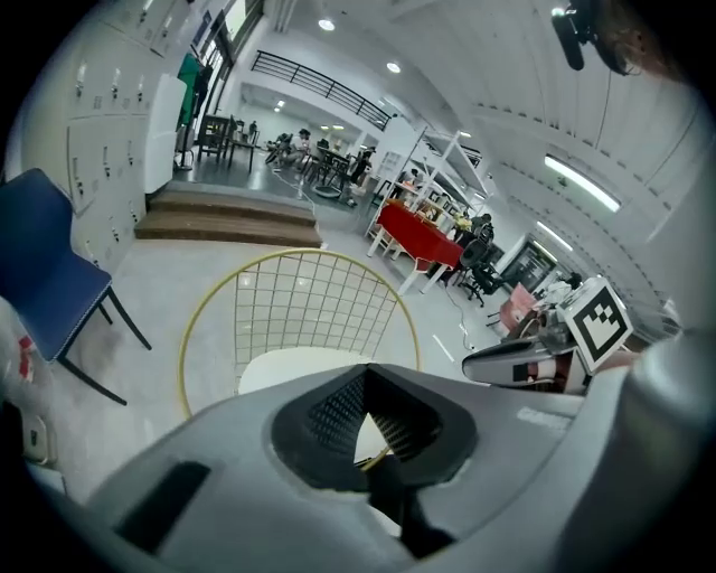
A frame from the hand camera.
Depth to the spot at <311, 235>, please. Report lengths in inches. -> 67 in
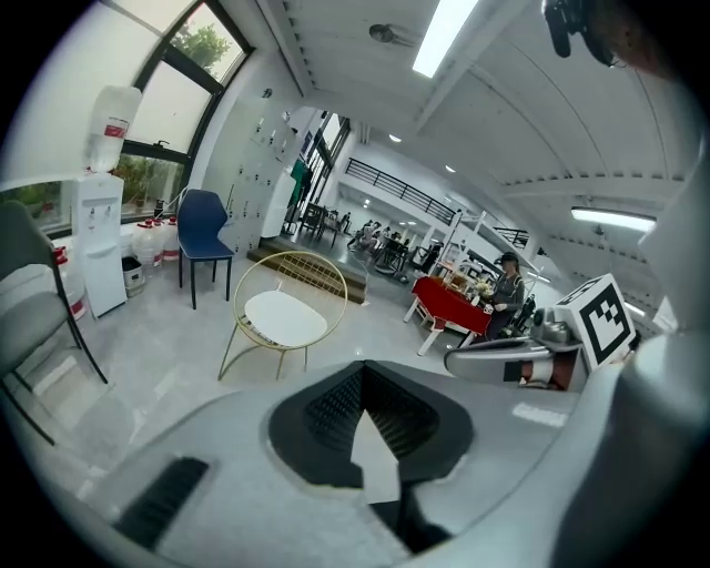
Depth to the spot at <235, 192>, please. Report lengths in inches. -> 51 in
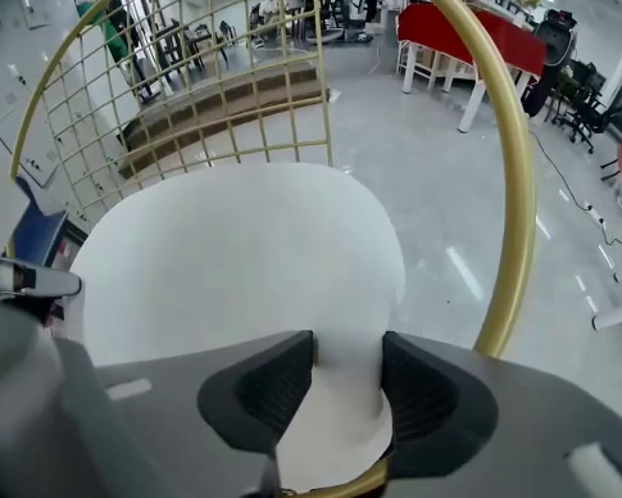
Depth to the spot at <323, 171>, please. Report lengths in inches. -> 5 in
